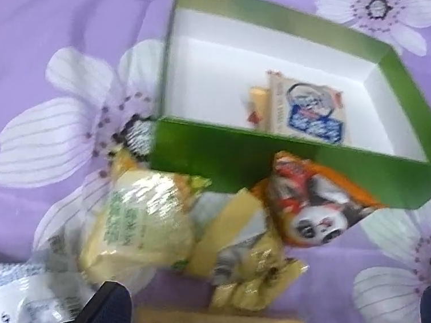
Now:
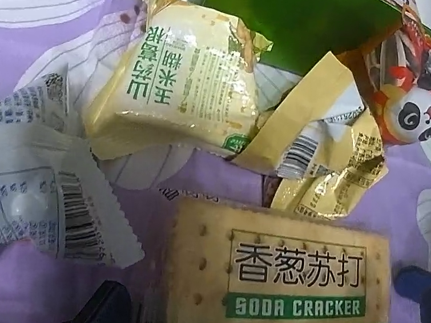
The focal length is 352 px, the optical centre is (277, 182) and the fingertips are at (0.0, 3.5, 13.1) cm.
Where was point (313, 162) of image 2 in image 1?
[234, 273]
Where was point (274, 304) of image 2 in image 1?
out of view
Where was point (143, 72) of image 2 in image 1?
[113, 225]
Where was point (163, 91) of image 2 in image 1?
[127, 236]
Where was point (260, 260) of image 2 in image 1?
out of view
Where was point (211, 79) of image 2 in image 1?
[159, 223]
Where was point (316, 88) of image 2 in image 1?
[228, 222]
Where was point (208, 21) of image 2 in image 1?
[153, 181]
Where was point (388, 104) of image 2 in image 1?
[285, 224]
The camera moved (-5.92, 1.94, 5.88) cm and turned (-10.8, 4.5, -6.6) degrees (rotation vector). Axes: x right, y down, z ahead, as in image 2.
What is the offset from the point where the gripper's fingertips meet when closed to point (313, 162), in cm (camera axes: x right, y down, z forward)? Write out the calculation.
Match in image 1: (234, 273)
Lens distortion: small
With the camera's turn undone = (234, 273) rotated by (10.8, -4.5, 6.6) degrees = (201, 199)
Shift in x = 201 - 313 = -112 px
Pixels from centre = 201 - 277 = -76 px
Depth = (focal length * move right - pixels from centre * move ahead) / shift = (352 * (-5.92) - (-76) * 5.88) / (-112) = (-2083.84 - (-446.88)) / (-112) = -1636.96 / (-112) = 14.6 cm
Right of the camera = (x - centre x) * depth / focal length = (313 - 277) * 14.6 / 352 = 1.5 cm
Down from the camera = (y - centre y) * depth / focal length = (162 - 182) * 14.6 / 352 = -0.8 cm
From the fingertips = (right, down, depth) - fingertips = (1.5, -0.8, 14.6) - (0.0, 3.5, 13.1) = (1.5, -4.3, 1.5) cm
Between the fingers? no
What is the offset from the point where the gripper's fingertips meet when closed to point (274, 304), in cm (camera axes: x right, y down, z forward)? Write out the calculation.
Match in image 1: out of view, so can't triangulate
Depth by eye ~ 11.5 cm
Right of the camera = (x - centre x) * depth / focal length = (274 - 277) * 11.5 / 352 = -0.1 cm
Down from the camera = (y - centre y) * depth / focal length = (304 - 182) * 11.5 / 352 = 4.0 cm
From the fingertips = (right, down, depth) - fingertips = (-0.1, 4.0, 11.5) - (0.0, 3.5, 13.1) = (-0.1, 0.5, -1.6) cm
Between the fingers? yes
